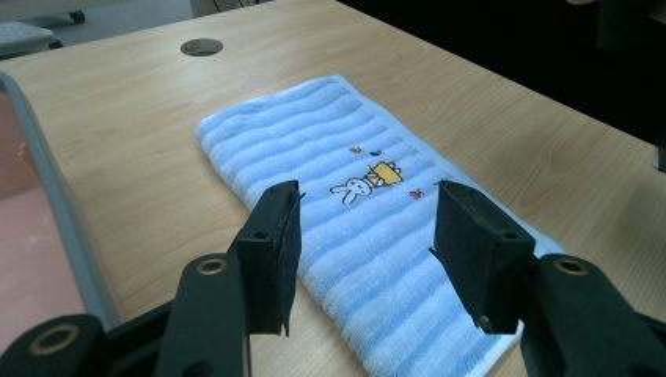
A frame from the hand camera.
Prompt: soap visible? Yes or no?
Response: No.

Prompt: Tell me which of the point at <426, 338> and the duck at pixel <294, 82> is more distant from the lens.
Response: I can't find the duck in this picture.

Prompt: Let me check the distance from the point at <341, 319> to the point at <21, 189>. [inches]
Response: I'd say 9.2 in.

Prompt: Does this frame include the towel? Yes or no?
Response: Yes.

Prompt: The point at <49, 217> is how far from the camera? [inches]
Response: Maybe 8.8 in.

